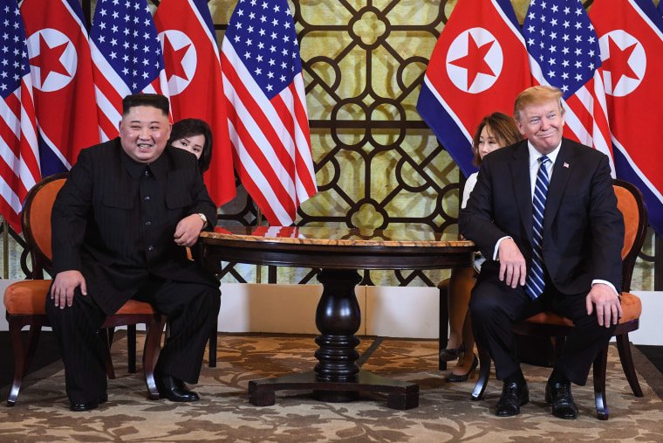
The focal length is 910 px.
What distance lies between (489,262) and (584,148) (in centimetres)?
58

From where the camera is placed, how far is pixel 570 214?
346 cm

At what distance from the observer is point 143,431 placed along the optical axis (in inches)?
122

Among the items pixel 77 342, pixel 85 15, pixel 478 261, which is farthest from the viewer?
pixel 85 15

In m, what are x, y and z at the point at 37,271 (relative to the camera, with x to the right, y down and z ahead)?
(-1.26, 0.21, 3.92)

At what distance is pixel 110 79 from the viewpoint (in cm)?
529

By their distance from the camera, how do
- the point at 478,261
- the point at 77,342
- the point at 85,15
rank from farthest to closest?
the point at 85,15, the point at 478,261, the point at 77,342

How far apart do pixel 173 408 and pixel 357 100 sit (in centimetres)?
268

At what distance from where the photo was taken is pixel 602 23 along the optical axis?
17.1 feet

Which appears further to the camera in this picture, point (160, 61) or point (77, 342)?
point (160, 61)

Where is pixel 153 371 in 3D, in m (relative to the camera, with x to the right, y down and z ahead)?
(-0.71, 0.60, 3.66)

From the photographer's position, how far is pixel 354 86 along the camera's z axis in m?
5.59

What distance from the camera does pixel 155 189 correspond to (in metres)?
3.65

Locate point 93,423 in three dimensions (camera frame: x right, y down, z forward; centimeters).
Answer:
(-84, 71, 321)

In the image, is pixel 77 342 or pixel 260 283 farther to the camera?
pixel 260 283

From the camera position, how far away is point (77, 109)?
5266mm

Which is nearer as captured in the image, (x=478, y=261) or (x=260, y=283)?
(x=478, y=261)

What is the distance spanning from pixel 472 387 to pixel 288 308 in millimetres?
1814

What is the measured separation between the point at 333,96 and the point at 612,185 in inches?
91.0

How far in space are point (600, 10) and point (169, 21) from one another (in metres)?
2.50

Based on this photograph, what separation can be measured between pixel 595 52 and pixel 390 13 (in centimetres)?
124

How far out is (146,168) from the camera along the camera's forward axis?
3656 millimetres

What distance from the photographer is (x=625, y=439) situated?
10.2ft
